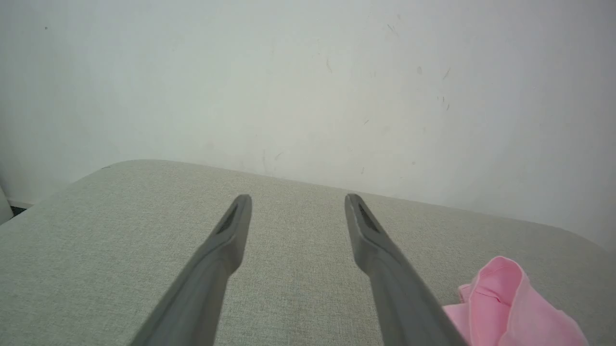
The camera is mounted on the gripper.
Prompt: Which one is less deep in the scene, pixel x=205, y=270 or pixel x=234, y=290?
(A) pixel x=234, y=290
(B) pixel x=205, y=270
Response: (B)

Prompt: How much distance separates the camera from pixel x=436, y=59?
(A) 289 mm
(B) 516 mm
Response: (B)

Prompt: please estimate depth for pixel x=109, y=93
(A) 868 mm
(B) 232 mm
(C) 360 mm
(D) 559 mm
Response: (D)

